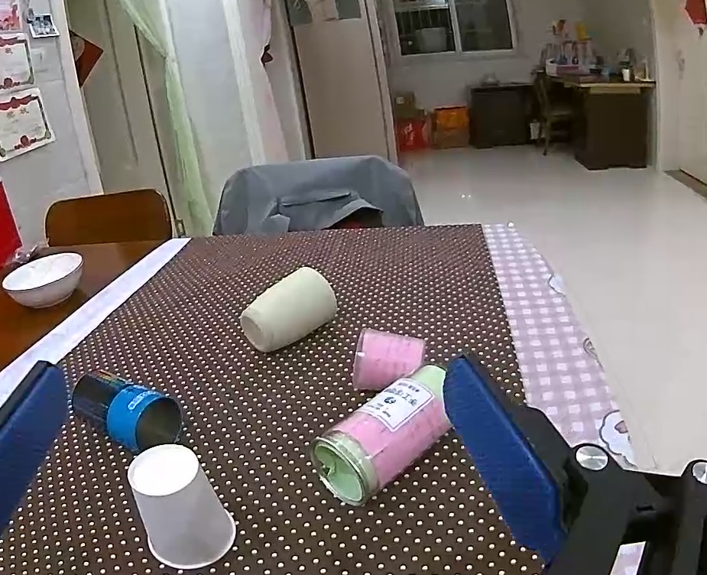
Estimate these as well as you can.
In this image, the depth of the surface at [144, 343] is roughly 24.0 in.
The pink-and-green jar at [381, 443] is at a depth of 13.8 in.
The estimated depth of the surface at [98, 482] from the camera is 14.9 in.
